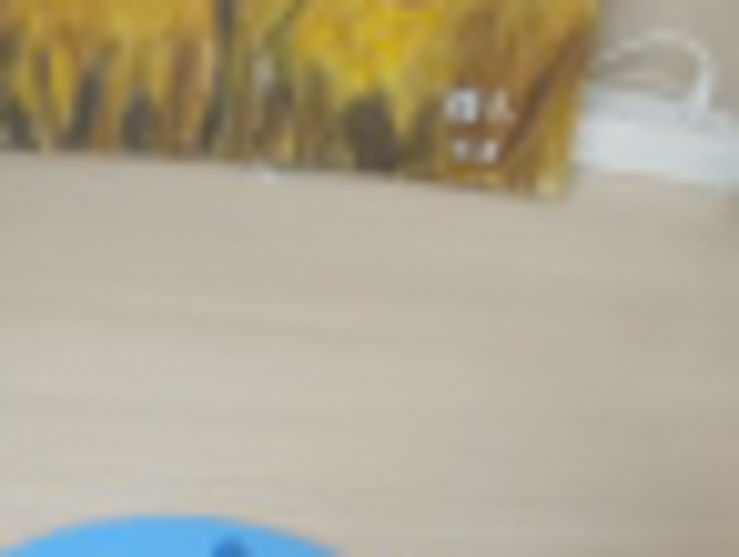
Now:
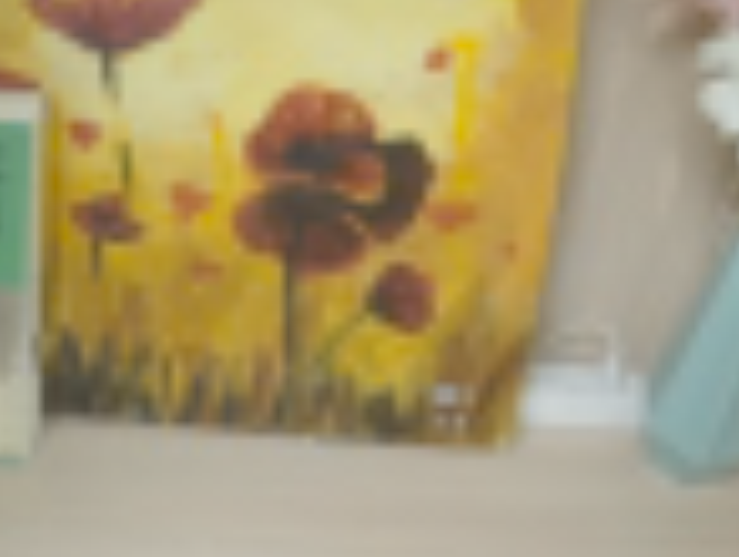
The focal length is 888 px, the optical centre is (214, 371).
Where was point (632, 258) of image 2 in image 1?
out of view
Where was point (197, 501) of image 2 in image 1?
[83, 259]
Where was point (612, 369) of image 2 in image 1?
[701, 101]
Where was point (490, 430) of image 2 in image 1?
[532, 166]
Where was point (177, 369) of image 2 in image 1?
[58, 64]
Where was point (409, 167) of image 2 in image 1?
out of view
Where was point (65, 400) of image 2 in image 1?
out of view
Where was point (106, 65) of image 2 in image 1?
out of view
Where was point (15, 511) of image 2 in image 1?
out of view
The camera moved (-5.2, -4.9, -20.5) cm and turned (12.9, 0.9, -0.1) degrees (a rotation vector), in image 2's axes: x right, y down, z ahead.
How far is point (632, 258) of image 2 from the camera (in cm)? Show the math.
In image 1: out of view, so can't triangulate
Depth by eye: about 64.1 cm
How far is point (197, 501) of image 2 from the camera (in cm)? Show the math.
In image 1: (83, 259)
Lens distortion: small
With the camera's turn undone = (83, 259) rotated by (-12.9, -0.9, 0.1) degrees = (69, 460)
Shift in x = 69 - 197 = -128 px
Pixels from centre = 69 - 214 = -145 px
Depth = (focal length * move right - pixels from centre * move ahead) / shift = (888 * (-5.2) - (-145) * (-20.5)) / (-128) = (-4617.6 - 2972.5) / (-128) = -7590.1 / (-128) = 59.3 cm
